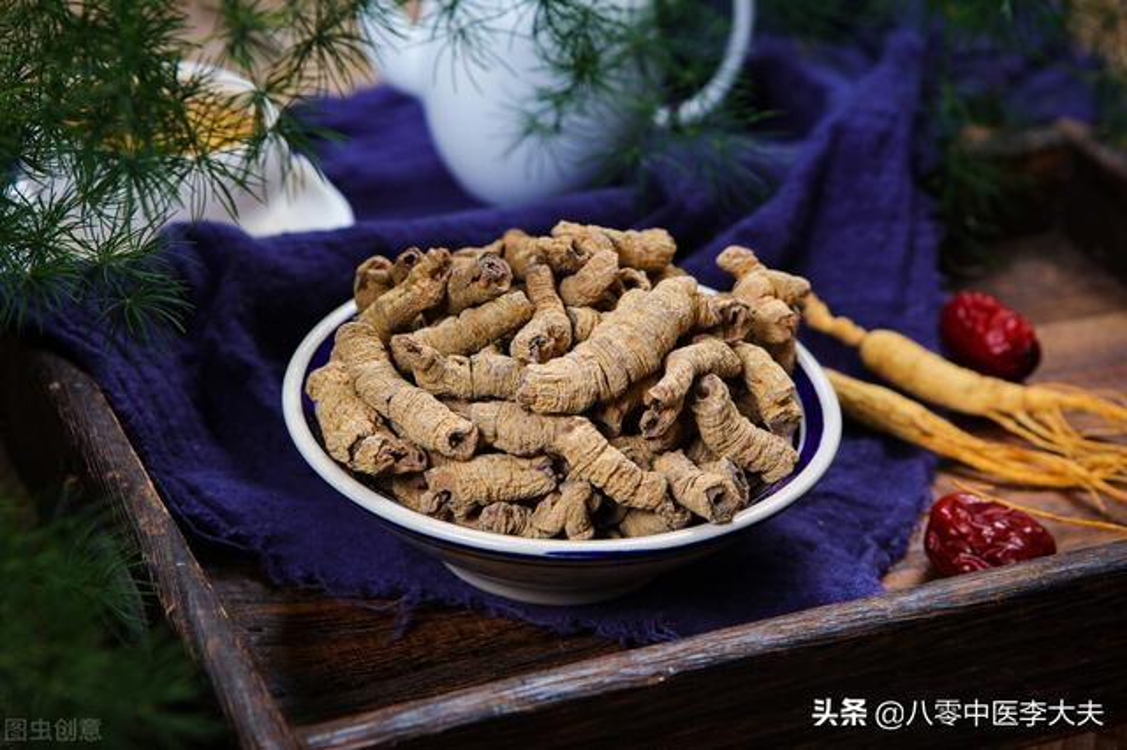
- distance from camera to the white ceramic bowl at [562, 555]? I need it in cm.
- In this image, the depth of the white ceramic bowl at [562, 555] is roughly 48.0 centimetres.
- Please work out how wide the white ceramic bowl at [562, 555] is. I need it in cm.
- The physical width of the white ceramic bowl at [562, 555] comes out to 12.0 centimetres.
